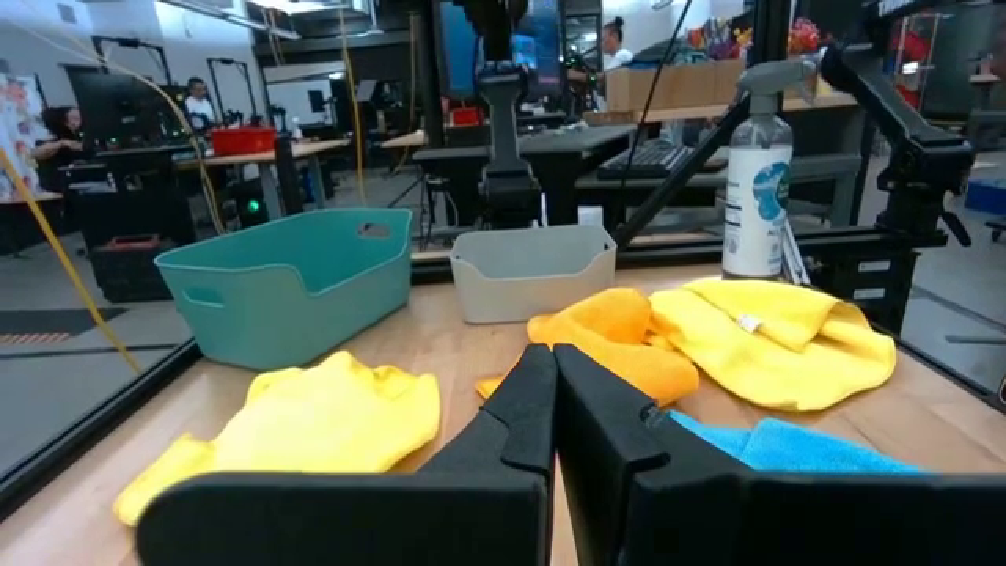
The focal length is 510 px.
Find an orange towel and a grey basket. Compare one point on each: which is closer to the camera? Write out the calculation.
Orange towel: at (605, 324), depth ≈ 46.5 cm
Grey basket: at (511, 261), depth ≈ 71.0 cm
Comparison: 46.5 < 71.0
Closer to the camera: orange towel
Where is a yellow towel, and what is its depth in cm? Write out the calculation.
Position in the image: (337, 417)
Opposite edges: (163, 455), (437, 395)
Span in pixels = √((437 − 163)² + (455 − 395)²) = 280 px
True span ≈ 20.4 cm
Distance from the camera = focal length × true span / span in pixels = 510 × 20.4 / 280 = 37.2 cm
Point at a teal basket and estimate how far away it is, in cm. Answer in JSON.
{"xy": [288, 283], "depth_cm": 49.0}
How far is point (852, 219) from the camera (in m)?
2.82
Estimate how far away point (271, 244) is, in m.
0.68
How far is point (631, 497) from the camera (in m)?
0.06
